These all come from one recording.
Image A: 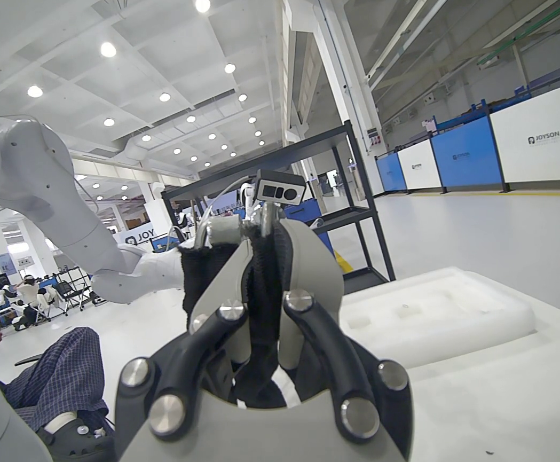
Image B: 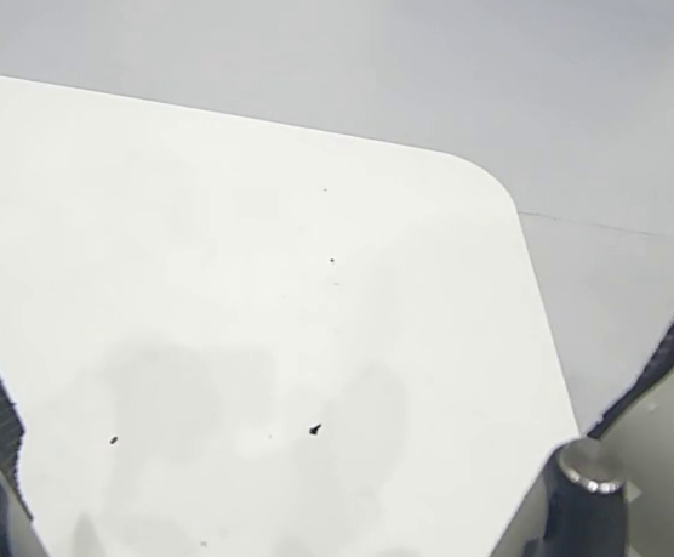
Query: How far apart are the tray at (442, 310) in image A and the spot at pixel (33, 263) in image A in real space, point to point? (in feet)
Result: 24.3 ft
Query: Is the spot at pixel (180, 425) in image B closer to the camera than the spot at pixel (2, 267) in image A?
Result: yes
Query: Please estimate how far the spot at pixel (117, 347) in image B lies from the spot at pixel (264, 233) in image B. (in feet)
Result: 0.4 ft
